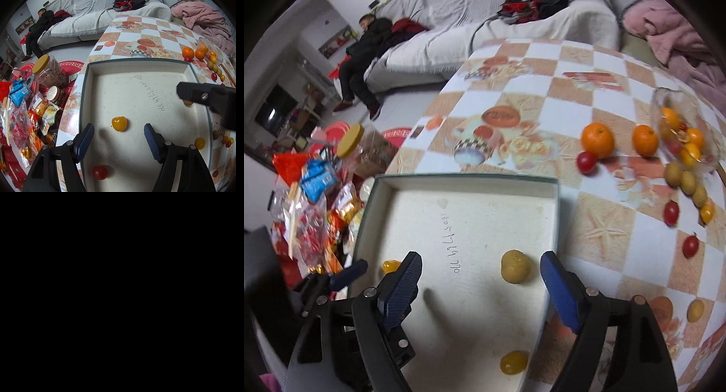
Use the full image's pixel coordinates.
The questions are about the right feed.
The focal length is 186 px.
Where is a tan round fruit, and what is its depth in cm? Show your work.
Position in the image: (515, 266)
Edges: (500, 267), (533, 267)
Size in the image = 533 − 500 = 33 px
Actual size ≈ 2.6 cm
Distance = focal length × actual size / size in the image = 186 × 2.6 / 33 = 14.7 cm
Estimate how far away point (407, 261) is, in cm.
10.1
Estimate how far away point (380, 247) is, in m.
0.207
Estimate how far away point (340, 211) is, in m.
0.427
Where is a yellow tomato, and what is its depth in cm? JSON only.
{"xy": [512, 362], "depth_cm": 11.2}
